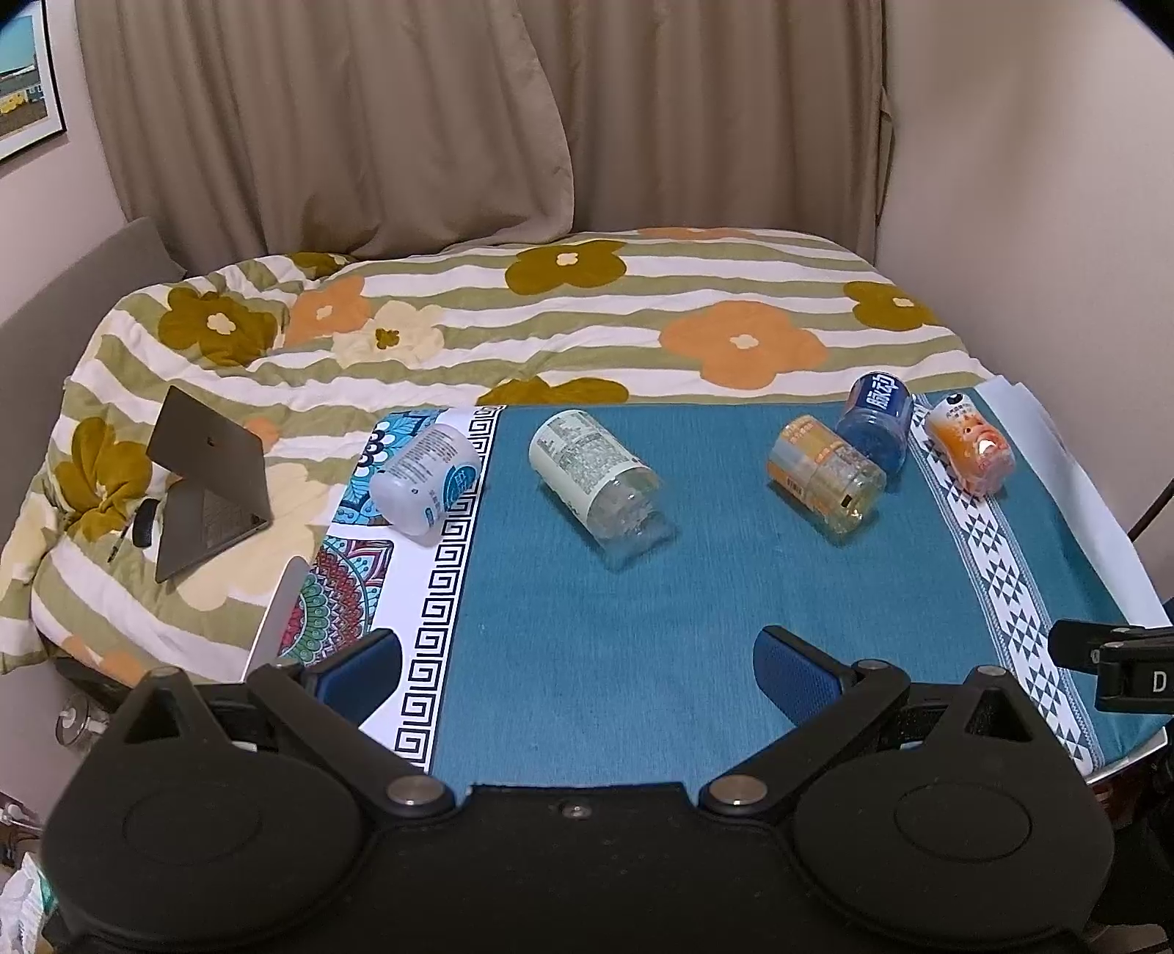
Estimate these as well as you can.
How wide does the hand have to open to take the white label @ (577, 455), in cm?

5.9 centimetres

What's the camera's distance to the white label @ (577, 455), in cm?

38.6 centimetres

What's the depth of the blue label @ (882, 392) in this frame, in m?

0.410 metres

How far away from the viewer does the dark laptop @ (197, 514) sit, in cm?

72.0 centimetres

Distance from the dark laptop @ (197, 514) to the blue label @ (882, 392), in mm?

928 millimetres

